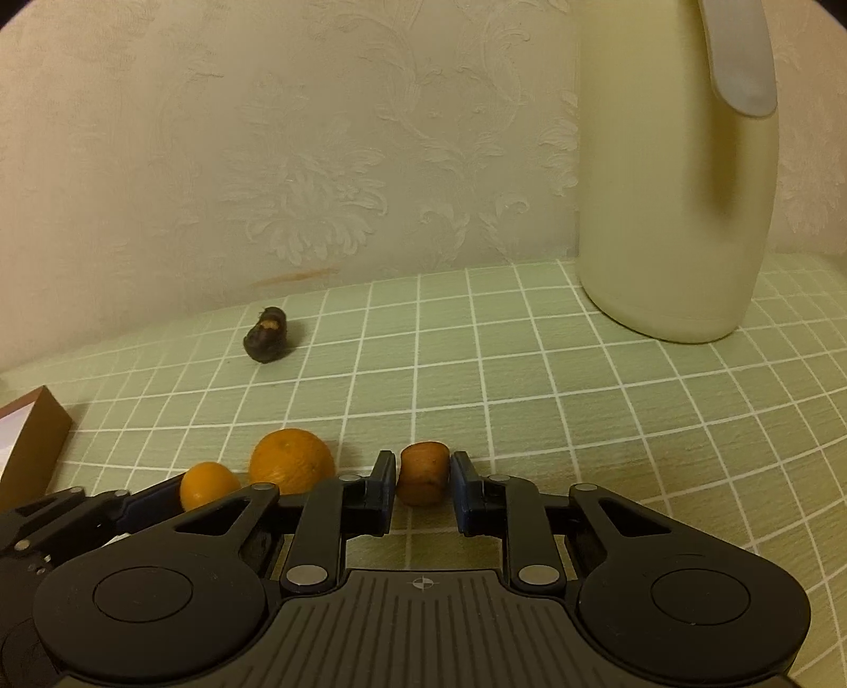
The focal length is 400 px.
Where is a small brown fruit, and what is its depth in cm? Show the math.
Location: (424, 462)
Opposite edges: (419, 506), (427, 441)
Size in the image = √((427 - 419)² + (506 - 441)²) = 65 px
Actual size ≈ 2.4 cm
Depth = focal length × actual size / size in the image = 400 × 2.4 / 65 = 14.8 cm
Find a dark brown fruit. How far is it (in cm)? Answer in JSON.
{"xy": [266, 337], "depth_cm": 25.1}
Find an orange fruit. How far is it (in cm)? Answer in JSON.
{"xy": [295, 459], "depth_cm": 15.8}
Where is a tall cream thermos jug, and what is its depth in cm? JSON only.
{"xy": [677, 80], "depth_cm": 11.6}
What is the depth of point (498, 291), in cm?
28.0
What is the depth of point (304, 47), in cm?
21.0
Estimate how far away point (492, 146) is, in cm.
26.5
